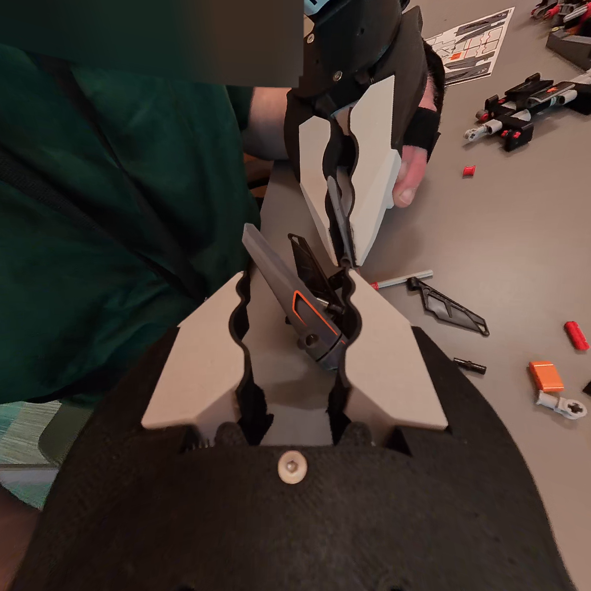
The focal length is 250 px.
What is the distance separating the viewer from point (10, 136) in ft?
0.497

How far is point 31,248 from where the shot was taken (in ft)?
0.529

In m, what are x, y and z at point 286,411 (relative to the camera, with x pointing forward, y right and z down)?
(0.181, -0.006, 0.085)

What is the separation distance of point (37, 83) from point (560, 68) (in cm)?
43.0

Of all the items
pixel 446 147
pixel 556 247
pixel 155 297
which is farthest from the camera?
pixel 446 147

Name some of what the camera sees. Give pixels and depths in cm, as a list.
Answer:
- part-built model [527, 105]: 20.9 cm
- black lattice panel [448, 307]: 16.7 cm
- orange tile [545, 377]: 12.5 cm
- sticker sheet [470, 44]: 32.4 cm

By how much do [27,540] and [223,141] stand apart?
0.354m

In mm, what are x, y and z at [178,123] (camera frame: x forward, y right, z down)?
(208, -98, -144)

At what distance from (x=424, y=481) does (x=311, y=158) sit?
173 mm

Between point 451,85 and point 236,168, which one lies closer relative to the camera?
point 236,168

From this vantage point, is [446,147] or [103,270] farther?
[446,147]

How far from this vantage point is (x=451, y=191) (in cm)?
21.9

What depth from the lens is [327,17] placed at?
15.7 centimetres

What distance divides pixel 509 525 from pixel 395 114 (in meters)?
0.166

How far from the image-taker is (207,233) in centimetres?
24.9

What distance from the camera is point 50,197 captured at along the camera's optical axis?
16.0 cm

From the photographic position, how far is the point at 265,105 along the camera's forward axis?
1.041ft

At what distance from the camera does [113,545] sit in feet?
0.130
